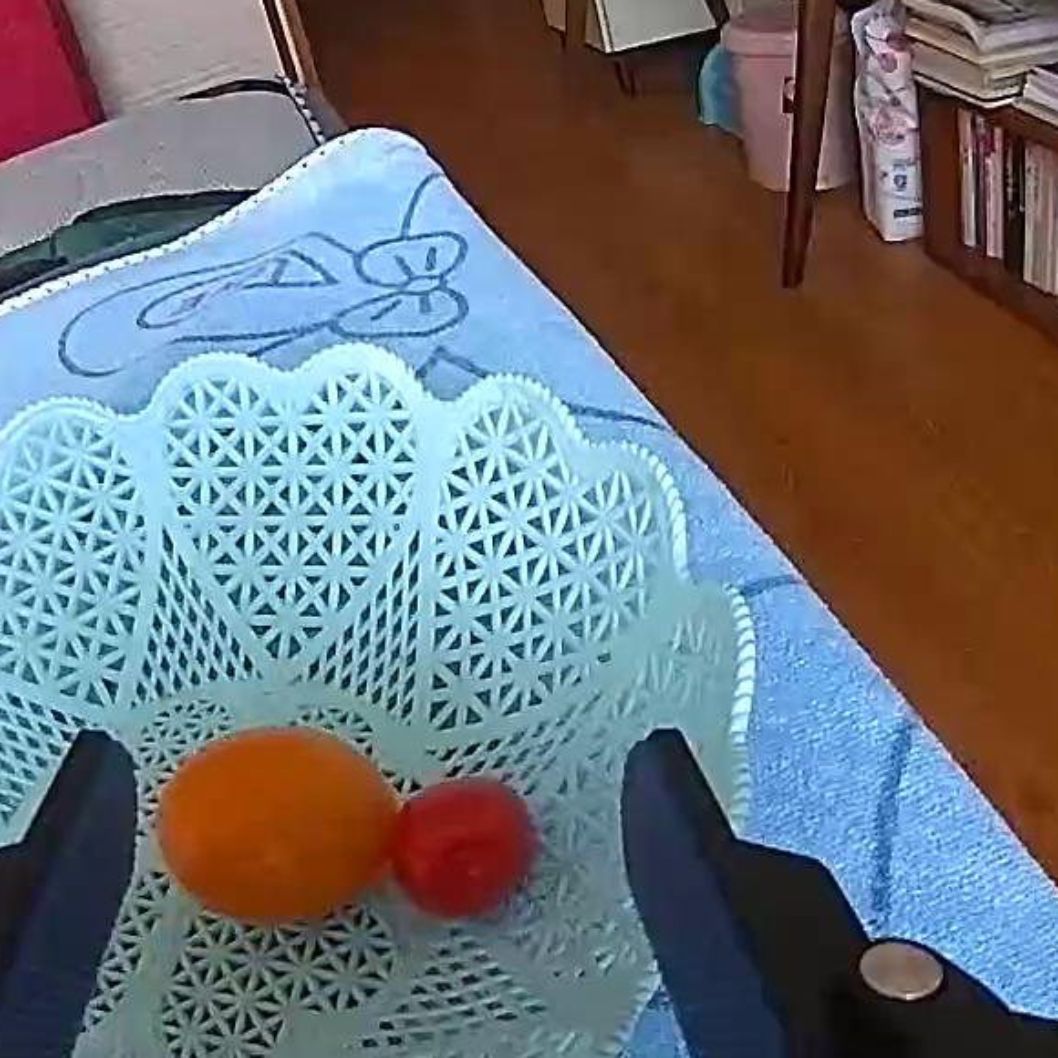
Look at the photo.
Can you tell me whether the pale green lattice basket or the red tomato is closer to the camera?
=> red tomato
Do you know how wide the red tomato is (cm)?
=> 3
What's the distance between the pale green lattice basket at [238, 524] and the red tomato at [466, 847] (cm)?
=> 11
